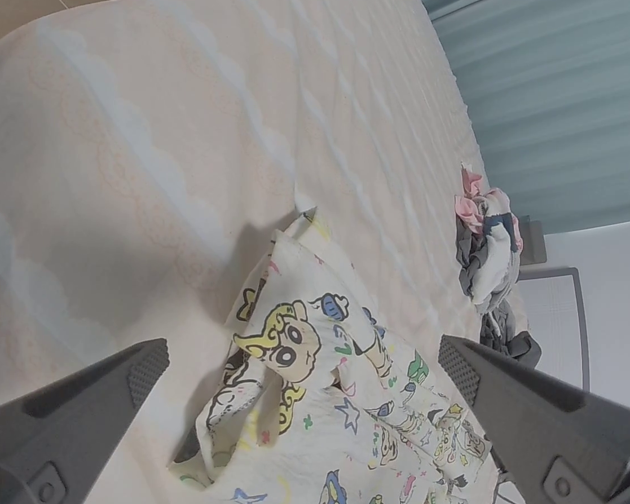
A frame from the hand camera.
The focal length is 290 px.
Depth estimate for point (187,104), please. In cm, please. 13.8
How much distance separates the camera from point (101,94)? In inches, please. 4.0
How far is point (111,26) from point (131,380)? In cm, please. 16.5
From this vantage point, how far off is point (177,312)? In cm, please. 12.9
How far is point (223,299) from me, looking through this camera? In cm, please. 15.0
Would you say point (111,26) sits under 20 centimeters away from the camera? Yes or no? yes
